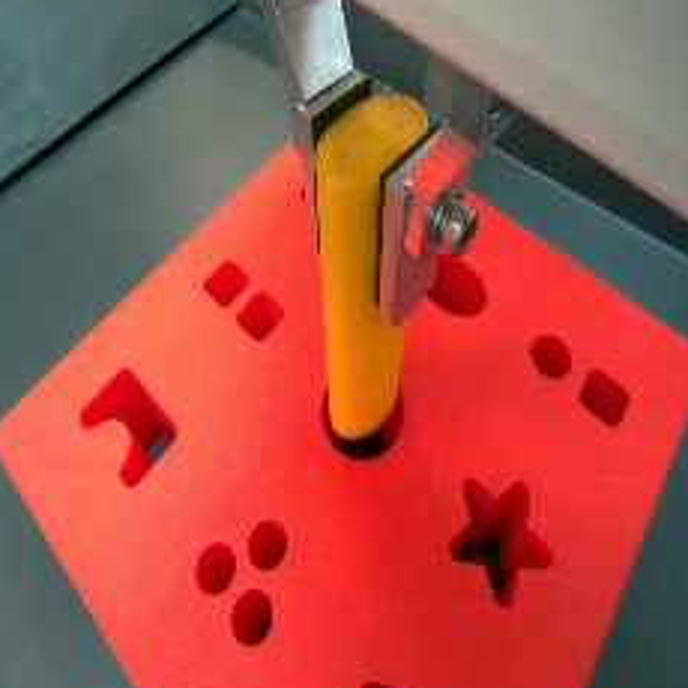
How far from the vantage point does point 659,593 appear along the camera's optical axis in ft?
0.693

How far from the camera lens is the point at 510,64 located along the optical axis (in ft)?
0.233

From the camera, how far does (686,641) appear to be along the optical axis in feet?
0.663

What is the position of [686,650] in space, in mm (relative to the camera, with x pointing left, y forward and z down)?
(-150, 201, 101)

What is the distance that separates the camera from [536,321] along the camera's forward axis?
21.8 cm

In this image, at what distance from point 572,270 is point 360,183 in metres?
0.160

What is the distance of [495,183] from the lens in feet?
1.087

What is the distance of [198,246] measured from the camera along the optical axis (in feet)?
0.810

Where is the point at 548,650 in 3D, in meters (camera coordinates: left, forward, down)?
(-0.071, 0.158, 0.079)

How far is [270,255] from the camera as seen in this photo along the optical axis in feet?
0.795

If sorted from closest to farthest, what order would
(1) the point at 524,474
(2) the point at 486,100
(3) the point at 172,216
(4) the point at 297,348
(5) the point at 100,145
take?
(2) the point at 486,100, (1) the point at 524,474, (4) the point at 297,348, (3) the point at 172,216, (5) the point at 100,145

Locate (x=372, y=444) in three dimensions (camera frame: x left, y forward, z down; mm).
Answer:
(-14, 229, 37)

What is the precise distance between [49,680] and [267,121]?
30.5 centimetres

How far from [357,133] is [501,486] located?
119 mm

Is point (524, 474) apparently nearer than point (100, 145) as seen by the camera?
Yes

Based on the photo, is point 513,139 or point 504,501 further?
point 513,139

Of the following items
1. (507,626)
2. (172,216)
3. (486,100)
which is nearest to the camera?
(486,100)

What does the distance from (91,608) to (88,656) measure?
5.6 cm

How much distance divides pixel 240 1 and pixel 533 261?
359mm

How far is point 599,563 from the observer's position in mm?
170

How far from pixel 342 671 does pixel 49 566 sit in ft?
0.522

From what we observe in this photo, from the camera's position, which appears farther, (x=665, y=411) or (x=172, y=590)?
(x=665, y=411)

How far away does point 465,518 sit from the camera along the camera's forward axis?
0.588 feet
